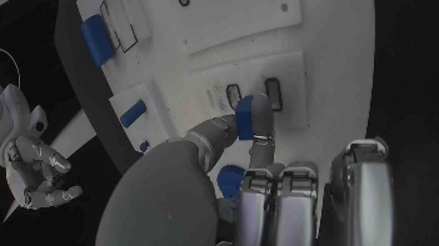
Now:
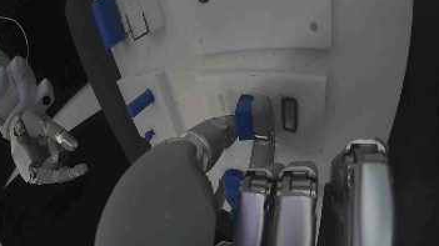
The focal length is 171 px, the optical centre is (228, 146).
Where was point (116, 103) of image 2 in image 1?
[110, 121]
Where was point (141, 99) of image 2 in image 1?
[134, 109]
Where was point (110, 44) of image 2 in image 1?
[101, 61]
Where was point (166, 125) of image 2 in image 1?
[160, 133]
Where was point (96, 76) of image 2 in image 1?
[89, 99]
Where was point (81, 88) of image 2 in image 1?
[75, 115]
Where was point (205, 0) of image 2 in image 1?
[187, 4]
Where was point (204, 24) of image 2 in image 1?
[187, 25]
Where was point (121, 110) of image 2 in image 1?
[115, 128]
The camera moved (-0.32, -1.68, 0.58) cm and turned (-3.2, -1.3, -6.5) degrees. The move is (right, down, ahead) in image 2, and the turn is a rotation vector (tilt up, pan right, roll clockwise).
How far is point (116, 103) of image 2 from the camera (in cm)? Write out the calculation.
Same point in image 1: (110, 121)
Lens distortion: too large to triangulate
Estimated depth ≈ 40.3 cm
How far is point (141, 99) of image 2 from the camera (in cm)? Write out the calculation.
Same point in image 1: (134, 109)
Lens distortion: too large to triangulate
Estimated depth ≈ 21.0 cm
